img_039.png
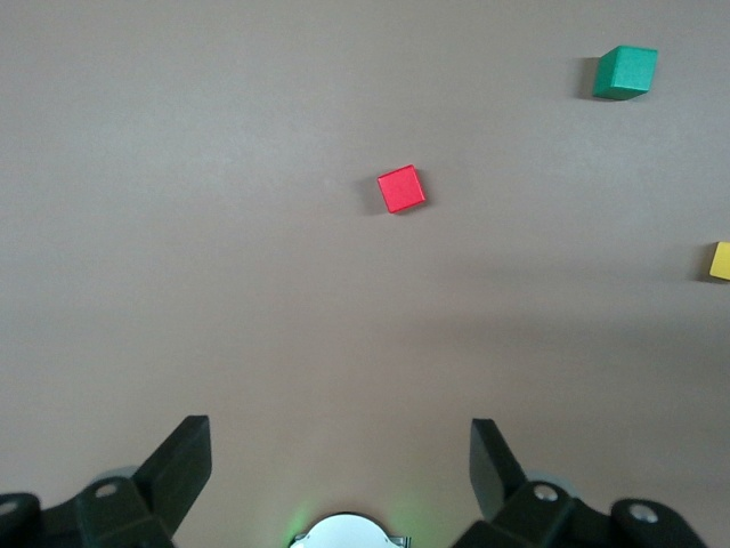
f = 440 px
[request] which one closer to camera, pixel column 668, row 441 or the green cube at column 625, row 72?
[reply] the green cube at column 625, row 72
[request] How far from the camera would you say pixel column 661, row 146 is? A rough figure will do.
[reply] approx. 0.60 metres
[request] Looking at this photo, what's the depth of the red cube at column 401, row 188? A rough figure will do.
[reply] approx. 0.57 metres
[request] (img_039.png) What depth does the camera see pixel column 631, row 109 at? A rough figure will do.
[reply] approx. 0.60 metres
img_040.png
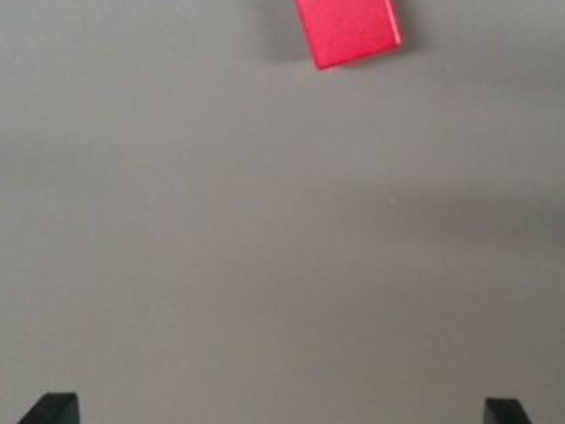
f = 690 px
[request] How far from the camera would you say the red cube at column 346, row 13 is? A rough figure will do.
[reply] approx. 0.37 metres
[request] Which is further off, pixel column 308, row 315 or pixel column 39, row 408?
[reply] pixel column 308, row 315
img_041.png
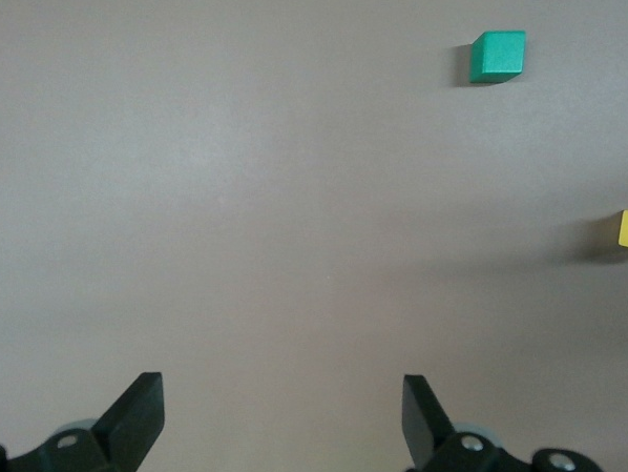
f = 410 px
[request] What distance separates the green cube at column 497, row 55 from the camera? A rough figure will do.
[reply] approx. 0.50 metres
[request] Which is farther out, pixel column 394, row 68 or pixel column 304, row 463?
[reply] pixel column 304, row 463
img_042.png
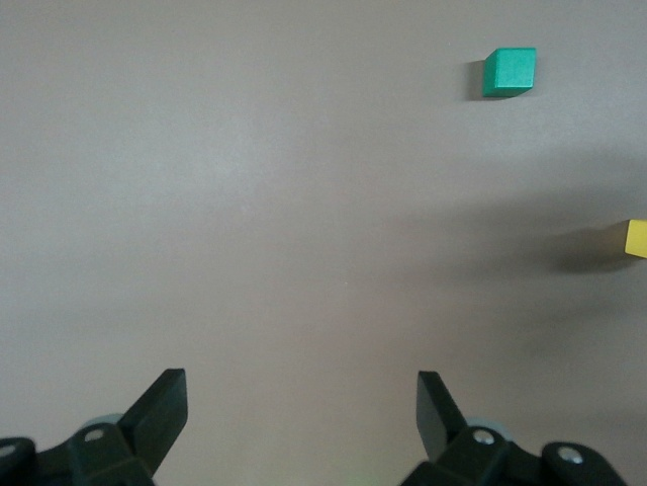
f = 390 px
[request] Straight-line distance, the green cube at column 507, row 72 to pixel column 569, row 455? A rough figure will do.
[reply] approx. 0.52 metres
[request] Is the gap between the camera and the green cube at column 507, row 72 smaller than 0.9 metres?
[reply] yes
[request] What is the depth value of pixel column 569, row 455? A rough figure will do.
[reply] approx. 0.10 metres
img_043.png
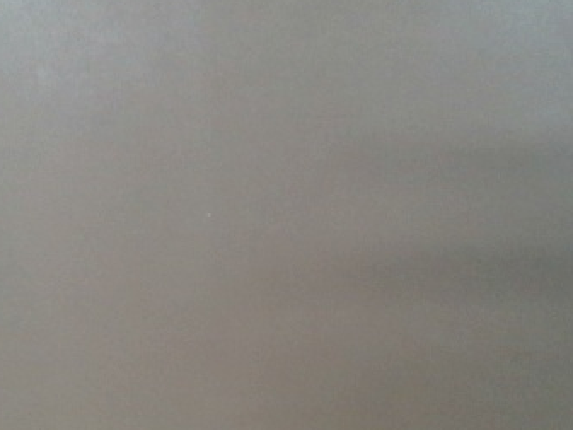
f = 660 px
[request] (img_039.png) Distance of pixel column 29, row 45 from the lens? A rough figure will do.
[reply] approx. 0.59 metres
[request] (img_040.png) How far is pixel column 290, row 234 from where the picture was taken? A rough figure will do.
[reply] approx. 0.46 metres
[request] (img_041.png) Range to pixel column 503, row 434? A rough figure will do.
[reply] approx. 0.62 metres
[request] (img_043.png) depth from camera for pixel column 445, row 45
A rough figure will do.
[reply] approx. 0.57 metres
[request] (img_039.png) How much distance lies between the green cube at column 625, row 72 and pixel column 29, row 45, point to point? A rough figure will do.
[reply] approx. 0.78 metres
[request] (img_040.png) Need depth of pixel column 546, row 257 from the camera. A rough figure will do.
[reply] approx. 0.45 metres
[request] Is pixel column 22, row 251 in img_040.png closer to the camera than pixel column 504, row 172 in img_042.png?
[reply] yes
